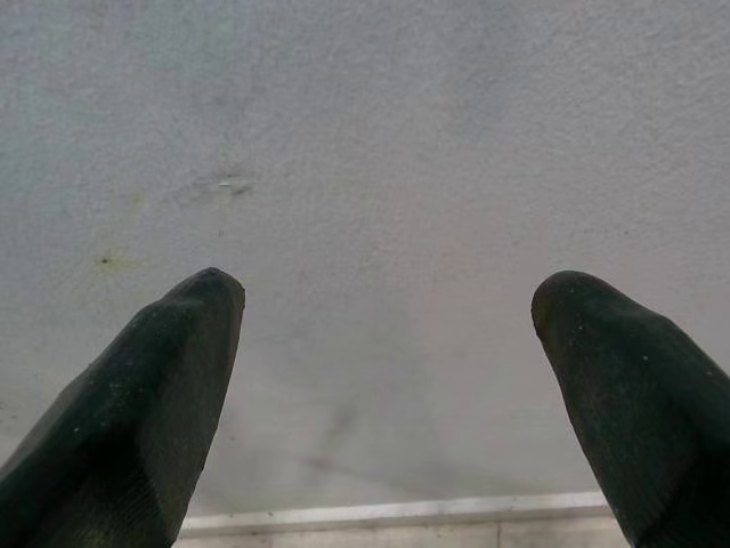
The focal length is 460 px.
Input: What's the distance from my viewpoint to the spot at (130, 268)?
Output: 19.7 cm.
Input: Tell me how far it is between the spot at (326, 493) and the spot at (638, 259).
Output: 46.1 cm.
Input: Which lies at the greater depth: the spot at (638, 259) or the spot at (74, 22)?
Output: The spot at (638, 259).
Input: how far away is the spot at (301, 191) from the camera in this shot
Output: 17.0 cm.
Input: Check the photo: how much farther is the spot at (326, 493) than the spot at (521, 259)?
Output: 33.8 cm.
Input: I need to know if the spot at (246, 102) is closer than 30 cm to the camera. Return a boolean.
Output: True
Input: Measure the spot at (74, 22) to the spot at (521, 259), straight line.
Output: 17.8 cm.
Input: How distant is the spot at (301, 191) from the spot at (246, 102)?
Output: 3.8 cm.
